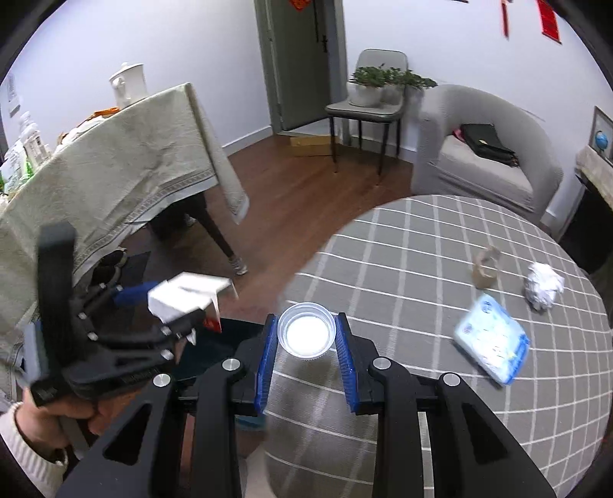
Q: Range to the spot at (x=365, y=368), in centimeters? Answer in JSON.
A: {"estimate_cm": 8}
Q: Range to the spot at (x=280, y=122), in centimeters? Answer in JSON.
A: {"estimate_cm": 213}
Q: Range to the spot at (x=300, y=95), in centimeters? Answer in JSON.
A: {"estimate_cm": 210}
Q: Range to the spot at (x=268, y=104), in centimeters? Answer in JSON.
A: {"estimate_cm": 195}
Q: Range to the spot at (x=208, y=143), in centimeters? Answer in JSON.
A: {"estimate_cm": 50}
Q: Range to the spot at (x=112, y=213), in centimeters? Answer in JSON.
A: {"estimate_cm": 39}
